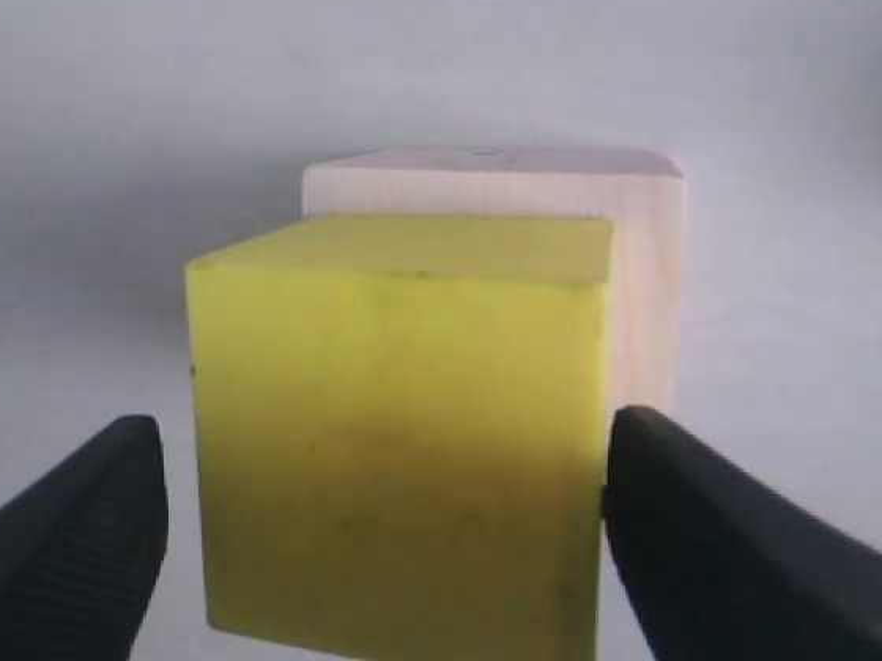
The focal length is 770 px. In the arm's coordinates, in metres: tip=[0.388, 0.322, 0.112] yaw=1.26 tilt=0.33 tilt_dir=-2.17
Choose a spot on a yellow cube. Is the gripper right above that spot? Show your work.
Yellow cube: at (400, 439)
Going straight down, the gripper lands at: (385, 471)
Offset right in the picture ≈ 0.005 m
Offset up in the picture ≈ 0.012 m
Picture right, in the arm's axes = (cos(yaw), sin(yaw)) = (cos(1.26), sin(1.26)) = (0.306, 0.952)
Picture up, in the arm's axes = (-sin(yaw), cos(yaw)) = (-0.952, 0.306)
Move = offset right × picture right + offset up × picture up = 0.005 × (0.306, 0.952) + 0.012 × (-0.952, 0.306) = (-0.010, 0.008) m
Target = tip + move = (0.388, 0.322) + (-0.010, 0.008) = (0.378, 0.330) m
Distance to move = √((-0.010)² + 0.008²) = 0.013 m
Lined up (within 0.02 m)? 0.013 < 0.02, so yes
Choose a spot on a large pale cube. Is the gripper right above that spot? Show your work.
Large pale cube: at (550, 211)
Going straight down, the gripper lands at: (385, 471)
Offset right in the picture ≈ 0.018 m
Offset up in the picture ≈ 0.033 m
Picture right, in the arm's axes = (cos(yaw), sin(yaw)) = (cos(1.26), sin(1.26)) = (0.306, 0.952)
Picture up, in the arm's axes = (-sin(yaw), cos(yaw)) = (-0.952, 0.306)
Move = offset right × picture right + offset up × picture up = 0.018 × (0.306, 0.952) + 0.033 × (-0.952, 0.306) = (-0.026, 0.027) m
Target = tip + move = (0.388, 0.322) + (-0.026, 0.027) = (0.362, 0.349) m
Distance to move = √((-0.026)² + 0.027²) = 0.037 m
Lined up (within 0.02 m)? 0.037 ≥ 0.02, so no
